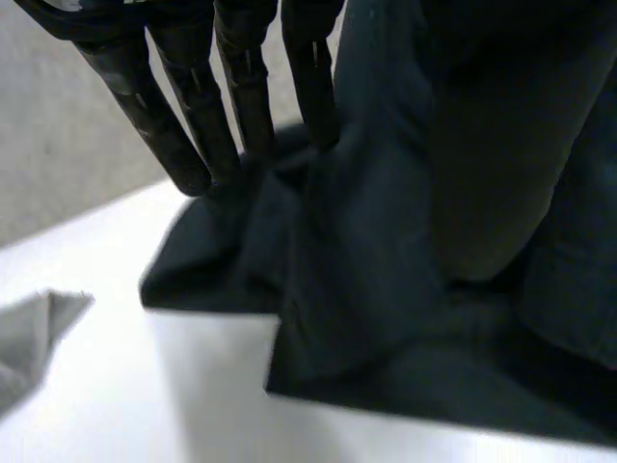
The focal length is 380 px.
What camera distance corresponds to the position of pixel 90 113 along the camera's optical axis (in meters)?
0.525

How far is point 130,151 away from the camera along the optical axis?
567mm

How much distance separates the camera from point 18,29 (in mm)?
459

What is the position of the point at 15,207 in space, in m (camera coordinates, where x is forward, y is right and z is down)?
(0.513, -0.402, -0.037)

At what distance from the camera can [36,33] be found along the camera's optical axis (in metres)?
0.468

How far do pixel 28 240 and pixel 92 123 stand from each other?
185 millimetres

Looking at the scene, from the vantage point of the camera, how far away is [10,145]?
1.609 feet

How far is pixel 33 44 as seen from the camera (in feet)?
1.543

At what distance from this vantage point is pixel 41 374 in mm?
241

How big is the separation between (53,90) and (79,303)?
34.7 cm

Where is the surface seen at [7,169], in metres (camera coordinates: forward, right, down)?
(0.497, -0.400, -0.087)

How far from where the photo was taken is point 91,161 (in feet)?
1.784

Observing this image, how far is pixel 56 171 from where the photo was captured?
525 mm

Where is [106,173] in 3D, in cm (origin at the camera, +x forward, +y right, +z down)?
(55.9, -30.1, -9.2)
